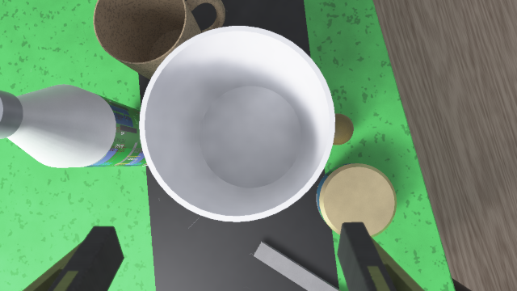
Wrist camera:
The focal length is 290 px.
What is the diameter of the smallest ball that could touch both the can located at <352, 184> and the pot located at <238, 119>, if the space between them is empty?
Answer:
Around 29 millimeters.
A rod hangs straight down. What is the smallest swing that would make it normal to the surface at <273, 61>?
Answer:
Around 87°.
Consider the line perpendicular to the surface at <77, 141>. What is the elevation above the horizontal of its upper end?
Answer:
Around 26°.
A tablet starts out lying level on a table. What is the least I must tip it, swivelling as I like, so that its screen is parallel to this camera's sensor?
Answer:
Around 5°.
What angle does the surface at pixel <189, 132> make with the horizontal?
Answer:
Around 81°.
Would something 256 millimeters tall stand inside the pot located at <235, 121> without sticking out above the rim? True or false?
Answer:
False.
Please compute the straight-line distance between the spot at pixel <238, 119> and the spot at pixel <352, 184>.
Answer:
Around 156 millimeters.
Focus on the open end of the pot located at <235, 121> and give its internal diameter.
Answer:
Around 151 millimeters.
